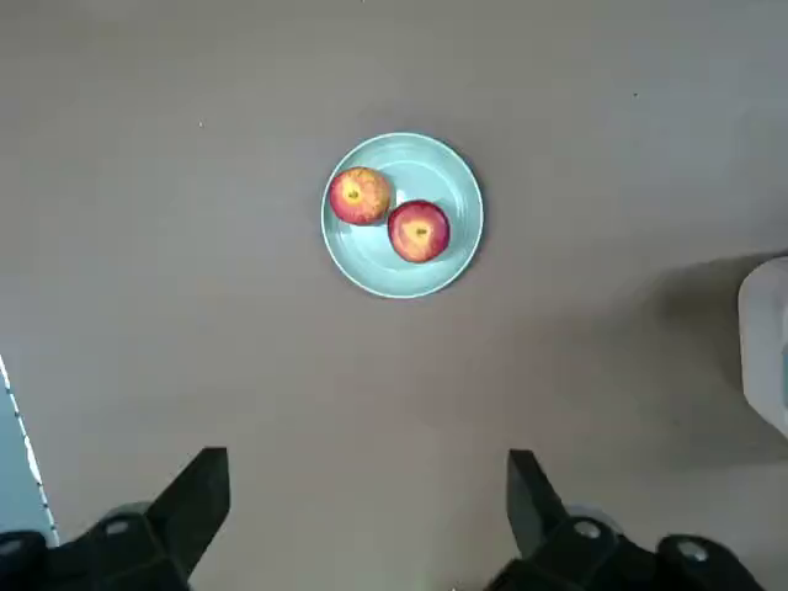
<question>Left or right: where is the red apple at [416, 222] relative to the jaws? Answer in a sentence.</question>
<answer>Compared with the jaws, the red apple at [416, 222] is off to the right.</answer>
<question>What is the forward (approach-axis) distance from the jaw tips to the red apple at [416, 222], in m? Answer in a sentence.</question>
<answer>The remaining forward travel before the fingers are even with the red apple at [416, 222] is 0.400 m.</answer>
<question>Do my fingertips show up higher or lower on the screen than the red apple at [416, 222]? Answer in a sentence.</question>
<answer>In the picture, the fingertips appear lower than the red apple at [416, 222].</answer>
